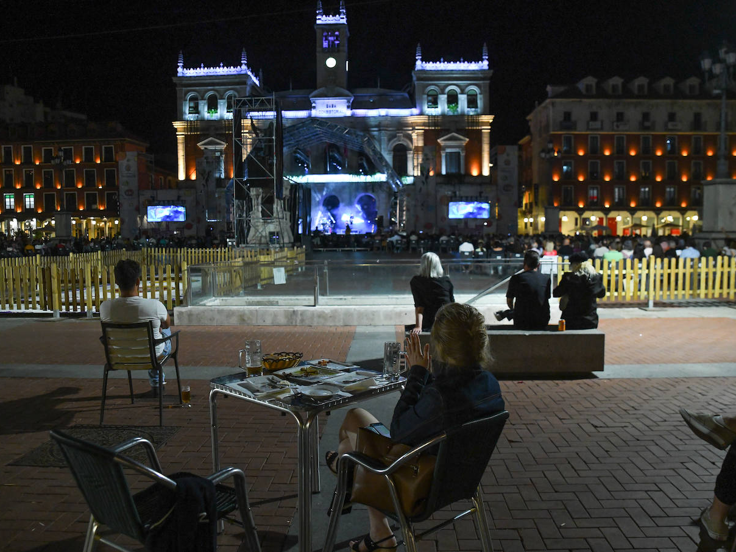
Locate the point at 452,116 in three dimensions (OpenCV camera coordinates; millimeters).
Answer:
(7343, -13872, 53739)

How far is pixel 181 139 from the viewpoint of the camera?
55600 mm

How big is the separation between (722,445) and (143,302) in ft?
15.8

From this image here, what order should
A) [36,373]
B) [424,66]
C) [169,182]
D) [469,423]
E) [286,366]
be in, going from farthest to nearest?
[169,182] → [424,66] → [36,373] → [286,366] → [469,423]

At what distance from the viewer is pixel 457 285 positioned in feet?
35.3

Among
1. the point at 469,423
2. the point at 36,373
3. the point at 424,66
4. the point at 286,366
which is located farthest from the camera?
the point at 424,66

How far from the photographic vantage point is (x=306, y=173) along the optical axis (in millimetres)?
53725

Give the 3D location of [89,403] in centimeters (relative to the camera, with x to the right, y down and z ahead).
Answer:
(-280, 128, 617)

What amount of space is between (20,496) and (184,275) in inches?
309

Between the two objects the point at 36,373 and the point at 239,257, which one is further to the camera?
the point at 239,257

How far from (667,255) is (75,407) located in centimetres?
1420

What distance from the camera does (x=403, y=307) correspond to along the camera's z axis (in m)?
10.9

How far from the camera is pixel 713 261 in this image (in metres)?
14.4

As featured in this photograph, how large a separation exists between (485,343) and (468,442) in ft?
1.54

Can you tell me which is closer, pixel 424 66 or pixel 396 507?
pixel 396 507

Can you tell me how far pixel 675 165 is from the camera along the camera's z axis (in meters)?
55.2

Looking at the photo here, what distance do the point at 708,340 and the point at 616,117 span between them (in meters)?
51.1

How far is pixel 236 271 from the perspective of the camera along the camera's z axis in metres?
11.3

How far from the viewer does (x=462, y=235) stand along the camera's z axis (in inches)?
1597

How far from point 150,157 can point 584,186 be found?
132ft

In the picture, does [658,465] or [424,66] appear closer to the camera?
[658,465]

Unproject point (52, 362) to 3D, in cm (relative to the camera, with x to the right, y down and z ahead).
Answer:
(-411, 113, 799)

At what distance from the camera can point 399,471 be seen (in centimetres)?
287
